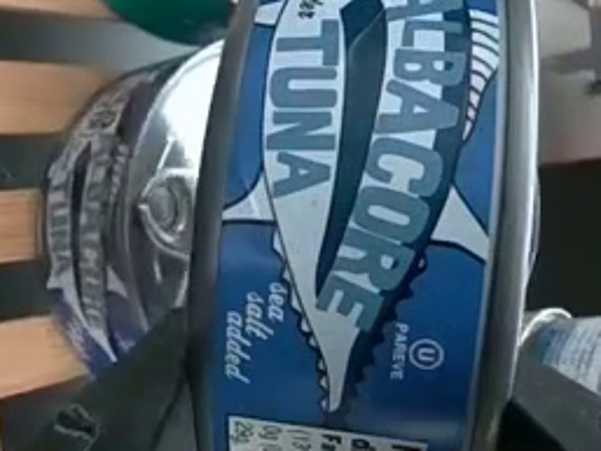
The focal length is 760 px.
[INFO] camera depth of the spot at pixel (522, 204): 79 mm
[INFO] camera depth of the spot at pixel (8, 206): 155 mm
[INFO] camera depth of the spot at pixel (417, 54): 84 mm
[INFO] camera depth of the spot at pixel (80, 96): 171 mm
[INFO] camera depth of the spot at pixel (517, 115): 81 mm
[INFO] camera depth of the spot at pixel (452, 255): 78 mm
